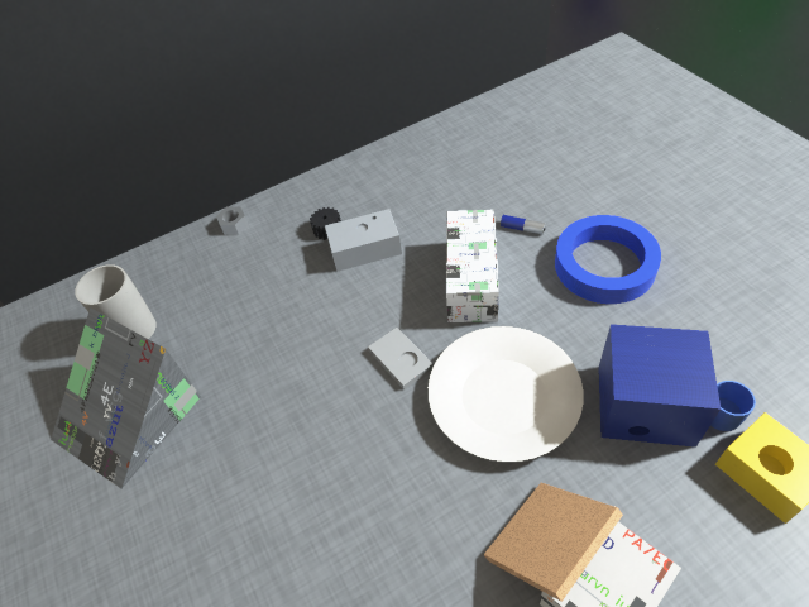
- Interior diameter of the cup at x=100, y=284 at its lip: 48 mm
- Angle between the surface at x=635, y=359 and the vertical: 90°
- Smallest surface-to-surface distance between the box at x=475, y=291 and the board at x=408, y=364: 47 mm
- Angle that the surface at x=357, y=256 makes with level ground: 90°
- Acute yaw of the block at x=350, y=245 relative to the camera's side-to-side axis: 15°
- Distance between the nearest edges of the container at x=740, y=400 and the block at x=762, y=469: 7 mm
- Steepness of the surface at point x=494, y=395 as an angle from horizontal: 0°
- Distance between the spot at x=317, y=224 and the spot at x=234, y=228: 108 mm
